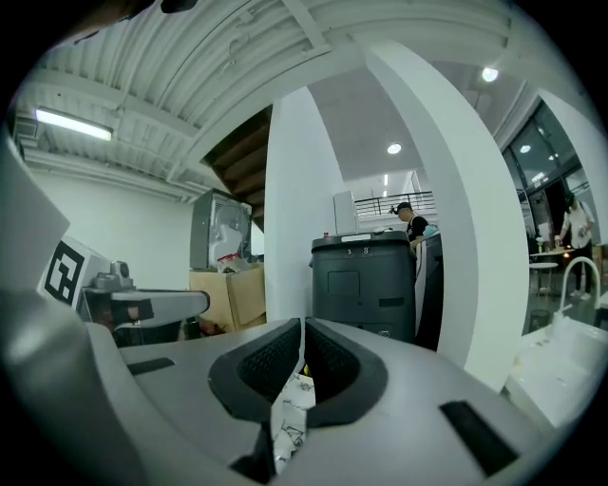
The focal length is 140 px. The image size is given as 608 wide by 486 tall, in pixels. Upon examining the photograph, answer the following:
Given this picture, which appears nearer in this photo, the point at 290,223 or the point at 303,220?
the point at 290,223

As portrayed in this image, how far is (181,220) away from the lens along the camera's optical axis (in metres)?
2.317

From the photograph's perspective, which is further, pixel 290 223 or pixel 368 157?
pixel 368 157

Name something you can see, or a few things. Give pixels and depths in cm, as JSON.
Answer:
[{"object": "white pillar", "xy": [294, 237], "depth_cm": 94.6}]

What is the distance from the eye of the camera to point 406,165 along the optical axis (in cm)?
450.4

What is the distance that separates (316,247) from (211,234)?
110.1 centimetres

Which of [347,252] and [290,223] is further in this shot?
[290,223]

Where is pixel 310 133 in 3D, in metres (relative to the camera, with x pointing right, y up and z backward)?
(0.076, 1.324, -1.409)

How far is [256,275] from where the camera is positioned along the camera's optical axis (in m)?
0.759

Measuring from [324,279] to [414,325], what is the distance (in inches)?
20.45

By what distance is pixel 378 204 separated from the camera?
5.231m

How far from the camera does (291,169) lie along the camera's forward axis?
0.963 metres

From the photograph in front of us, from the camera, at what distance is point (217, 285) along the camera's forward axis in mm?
655

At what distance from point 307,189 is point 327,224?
21.08 inches

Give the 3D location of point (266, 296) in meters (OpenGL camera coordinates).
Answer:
(-0.210, -0.281, -0.770)

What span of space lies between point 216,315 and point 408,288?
0.993 m

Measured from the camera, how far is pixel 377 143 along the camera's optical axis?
3.862 metres

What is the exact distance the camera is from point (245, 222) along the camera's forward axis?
5.310ft
